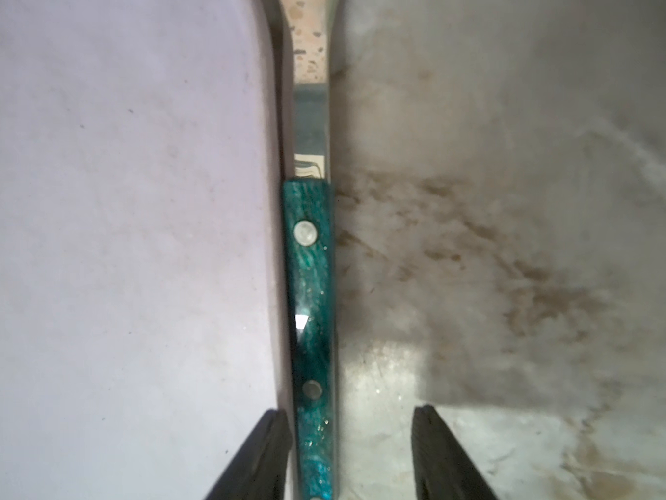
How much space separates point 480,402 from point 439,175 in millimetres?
65

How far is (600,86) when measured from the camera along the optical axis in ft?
0.218

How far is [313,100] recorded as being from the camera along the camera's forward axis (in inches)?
3.22

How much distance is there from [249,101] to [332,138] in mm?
23

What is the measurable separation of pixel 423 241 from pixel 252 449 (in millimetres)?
63

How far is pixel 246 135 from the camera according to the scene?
0.088 metres

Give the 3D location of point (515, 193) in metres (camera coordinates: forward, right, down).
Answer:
(0.078, 0.045, -0.013)

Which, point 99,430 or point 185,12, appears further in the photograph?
point 99,430

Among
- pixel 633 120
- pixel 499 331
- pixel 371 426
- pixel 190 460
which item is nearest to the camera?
pixel 633 120

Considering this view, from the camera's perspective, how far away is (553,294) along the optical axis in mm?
83

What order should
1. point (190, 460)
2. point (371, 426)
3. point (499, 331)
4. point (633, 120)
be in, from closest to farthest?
point (633, 120)
point (499, 331)
point (371, 426)
point (190, 460)

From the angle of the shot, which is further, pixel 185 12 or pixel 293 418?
pixel 293 418

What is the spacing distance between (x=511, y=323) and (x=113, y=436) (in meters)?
0.156

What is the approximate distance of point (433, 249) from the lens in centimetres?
8.7

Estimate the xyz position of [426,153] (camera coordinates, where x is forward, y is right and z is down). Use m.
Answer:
(0.080, 0.023, -0.022)

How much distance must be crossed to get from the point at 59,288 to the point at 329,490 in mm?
114

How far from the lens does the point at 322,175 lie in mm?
85

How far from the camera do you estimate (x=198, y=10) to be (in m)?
0.081

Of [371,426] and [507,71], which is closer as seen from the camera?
[507,71]

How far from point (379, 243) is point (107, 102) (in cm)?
8.4

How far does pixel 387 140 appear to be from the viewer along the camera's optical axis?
8.1 cm

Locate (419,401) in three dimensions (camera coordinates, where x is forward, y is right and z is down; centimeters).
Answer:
(10.3, 2.8, 4.4)

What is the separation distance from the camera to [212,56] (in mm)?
83
